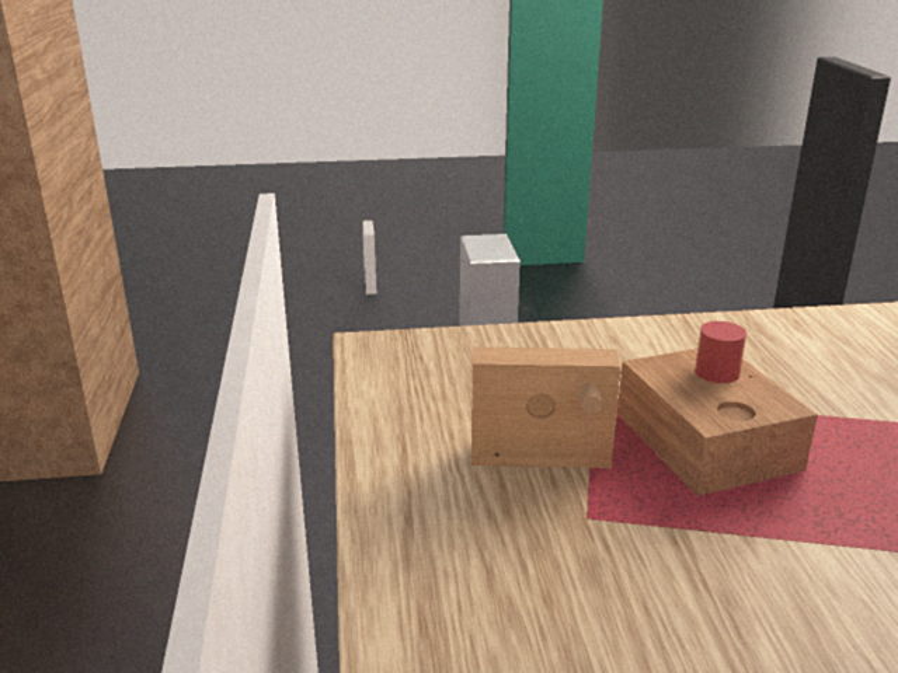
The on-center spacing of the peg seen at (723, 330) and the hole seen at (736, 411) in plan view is 0.087 m.
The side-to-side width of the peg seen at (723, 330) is 0.052 m.
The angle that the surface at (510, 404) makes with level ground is 90°.
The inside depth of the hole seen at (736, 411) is 0.008 m.
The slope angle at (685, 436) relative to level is 90°.
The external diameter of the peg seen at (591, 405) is 0.022 m.
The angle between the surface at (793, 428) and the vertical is 0°.
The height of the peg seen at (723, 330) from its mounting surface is 0.056 m.
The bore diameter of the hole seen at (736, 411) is 0.042 m.
